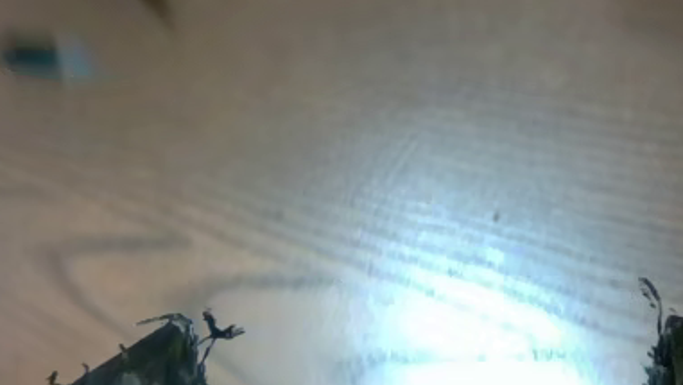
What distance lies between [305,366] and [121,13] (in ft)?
0.652

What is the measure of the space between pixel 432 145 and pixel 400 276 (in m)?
0.062

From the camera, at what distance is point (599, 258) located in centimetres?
21.9

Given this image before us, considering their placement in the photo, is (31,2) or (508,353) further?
(31,2)

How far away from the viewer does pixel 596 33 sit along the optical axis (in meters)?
0.202

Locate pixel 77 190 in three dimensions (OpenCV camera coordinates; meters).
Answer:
(-0.144, -0.002, 0.342)

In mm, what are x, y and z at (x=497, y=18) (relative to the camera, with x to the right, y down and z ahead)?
(61, -68, 217)

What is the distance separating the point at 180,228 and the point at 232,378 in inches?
3.32

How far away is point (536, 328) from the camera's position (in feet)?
0.777

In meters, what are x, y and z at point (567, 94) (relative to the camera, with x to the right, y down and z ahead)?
(0.086, -0.037, 0.211)

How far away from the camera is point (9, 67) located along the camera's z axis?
1.135 ft

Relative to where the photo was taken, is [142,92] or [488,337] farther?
[142,92]

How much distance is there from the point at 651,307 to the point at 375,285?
117 millimetres

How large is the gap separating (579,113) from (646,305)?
79mm

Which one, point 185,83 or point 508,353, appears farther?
point 185,83

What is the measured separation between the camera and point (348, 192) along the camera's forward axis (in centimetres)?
26.4

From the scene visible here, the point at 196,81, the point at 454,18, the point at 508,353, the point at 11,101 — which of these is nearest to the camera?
the point at 454,18

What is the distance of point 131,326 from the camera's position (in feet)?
1.137

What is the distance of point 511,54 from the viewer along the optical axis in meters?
0.218

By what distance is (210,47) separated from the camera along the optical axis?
281mm

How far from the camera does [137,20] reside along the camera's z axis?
29.7cm

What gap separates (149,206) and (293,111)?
0.340 ft

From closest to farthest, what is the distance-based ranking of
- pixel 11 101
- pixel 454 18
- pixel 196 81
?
pixel 454 18, pixel 196 81, pixel 11 101
